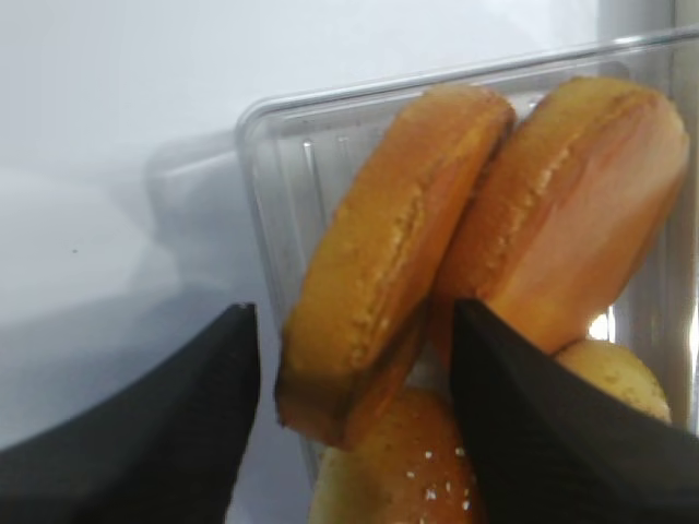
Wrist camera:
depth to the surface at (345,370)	10.2 cm
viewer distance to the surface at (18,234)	17.3 cm
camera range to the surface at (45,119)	16.5 cm
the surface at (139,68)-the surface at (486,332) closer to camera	the surface at (486,332)
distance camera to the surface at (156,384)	8.1 cm
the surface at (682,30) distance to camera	17.3 cm
